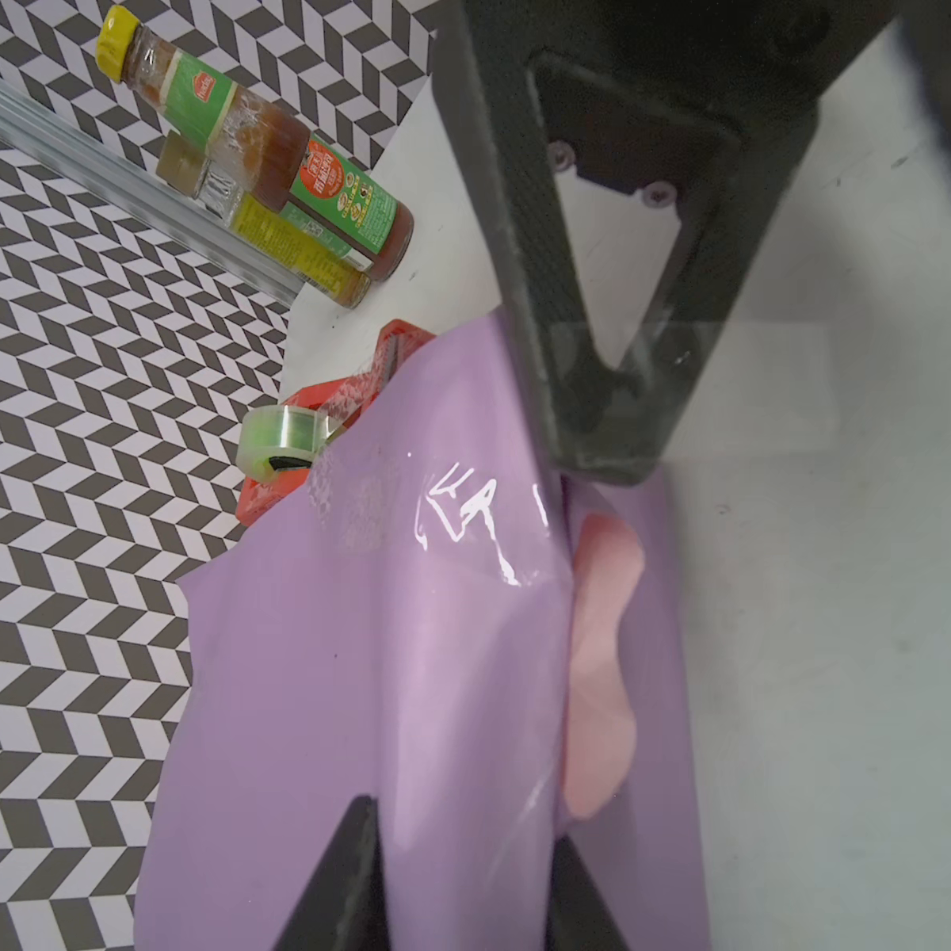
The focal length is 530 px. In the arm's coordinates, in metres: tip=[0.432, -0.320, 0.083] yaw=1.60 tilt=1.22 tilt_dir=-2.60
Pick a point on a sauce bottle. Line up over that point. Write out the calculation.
Sauce bottle: pixel (266, 139)
Going straight down, the gripper lands at: (663, 805)
Offset right in the image ≈ -0.130 m
Offset up in the image ≈ 0.356 m
Image right, in the arm's axes = (cos(yaw), sin(yaw)) = (cos(1.60), sin(1.60)) = (-0.029, 1.000)
Image up, in the arm's axes = (-sin(yaw), cos(yaw)) = (-1.000, -0.029)
Move = offset right × image right + offset up × image up = -0.130 × (-0.029, 1.000) + 0.356 × (-1.000, -0.029) = (-0.352, -0.140) m
Target = tip + move = (0.432, -0.320) + (-0.352, -0.140) = (0.080, -0.460) m
Distance to move = √((-0.352)² + (-0.140)²) = 0.379 m
Lined up to begin with (within 0.02 m)? 0.379 ≥ 0.02, so no
